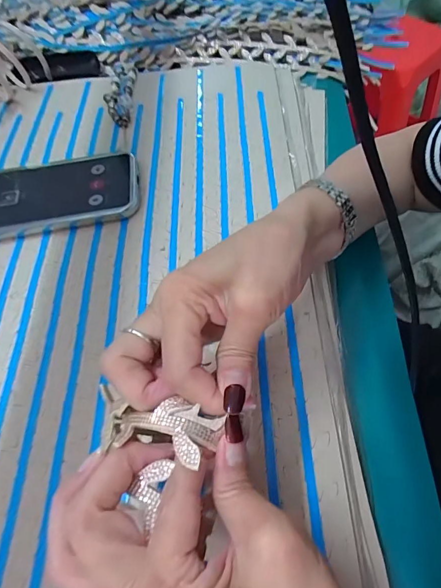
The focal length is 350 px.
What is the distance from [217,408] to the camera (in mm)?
166

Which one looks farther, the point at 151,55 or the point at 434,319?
the point at 434,319

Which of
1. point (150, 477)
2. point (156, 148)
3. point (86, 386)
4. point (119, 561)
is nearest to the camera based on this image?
point (119, 561)

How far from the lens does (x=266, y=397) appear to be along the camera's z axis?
0.241 metres

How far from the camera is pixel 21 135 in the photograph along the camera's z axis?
445mm

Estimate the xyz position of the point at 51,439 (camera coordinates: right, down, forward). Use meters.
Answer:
(-0.110, 0.100, 0.256)

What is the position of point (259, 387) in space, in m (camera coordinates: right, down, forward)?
(0.030, 0.067, 0.245)

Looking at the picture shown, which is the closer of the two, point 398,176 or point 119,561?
point 119,561

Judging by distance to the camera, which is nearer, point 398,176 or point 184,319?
point 184,319

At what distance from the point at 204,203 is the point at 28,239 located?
0.161 m

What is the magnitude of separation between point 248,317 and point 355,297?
0.160 metres

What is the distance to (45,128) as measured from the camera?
17.79 inches

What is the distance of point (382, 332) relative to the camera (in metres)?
0.278

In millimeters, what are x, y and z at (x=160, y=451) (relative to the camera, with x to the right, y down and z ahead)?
(-25, 71, 161)

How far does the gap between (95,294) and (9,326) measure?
6.9cm

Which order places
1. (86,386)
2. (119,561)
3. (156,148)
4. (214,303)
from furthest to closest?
1. (156,148)
2. (86,386)
3. (214,303)
4. (119,561)

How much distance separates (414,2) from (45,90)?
1745 mm

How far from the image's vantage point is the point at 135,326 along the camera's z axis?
0.190 meters

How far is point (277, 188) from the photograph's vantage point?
0.336 meters

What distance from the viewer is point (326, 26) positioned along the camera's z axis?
19.06 inches

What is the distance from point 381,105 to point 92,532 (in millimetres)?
1140

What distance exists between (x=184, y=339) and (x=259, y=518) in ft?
0.271

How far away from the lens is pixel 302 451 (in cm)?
21.9
